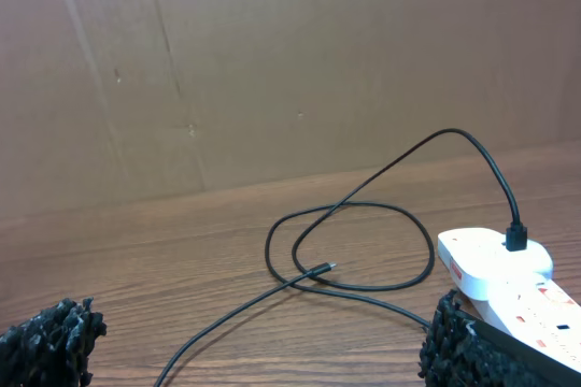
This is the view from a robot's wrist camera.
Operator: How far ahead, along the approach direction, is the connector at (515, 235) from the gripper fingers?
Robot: 16.2 cm
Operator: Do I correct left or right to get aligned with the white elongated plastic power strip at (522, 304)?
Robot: Right
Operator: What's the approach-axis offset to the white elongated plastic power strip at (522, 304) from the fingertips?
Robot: 13.5 cm
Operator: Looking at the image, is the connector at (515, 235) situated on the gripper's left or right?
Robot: Right
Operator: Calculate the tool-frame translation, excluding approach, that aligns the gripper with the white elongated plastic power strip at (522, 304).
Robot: 19.8 cm to the right, 11.8 cm down
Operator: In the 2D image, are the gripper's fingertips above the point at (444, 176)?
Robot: No
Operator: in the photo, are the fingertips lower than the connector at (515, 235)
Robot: Yes
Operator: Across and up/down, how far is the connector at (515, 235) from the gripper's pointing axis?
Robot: 19.7 cm to the right, 7.3 cm down
